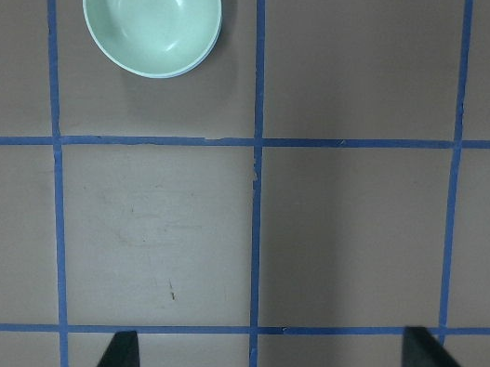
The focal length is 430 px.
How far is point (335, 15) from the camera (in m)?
0.501
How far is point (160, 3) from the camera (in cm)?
48.9
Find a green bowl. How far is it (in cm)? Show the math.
Position in the image: (152, 10)
Endpoints: (86, 18), (220, 18)
Apparent size = 220 − 86 = 134 px
Physical size ≈ 13.9 cm
Distance = focal length × physical size ÷ apparent size = 430 × 13.9 ÷ 134 = 44.6 cm
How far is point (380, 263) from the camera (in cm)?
53.9
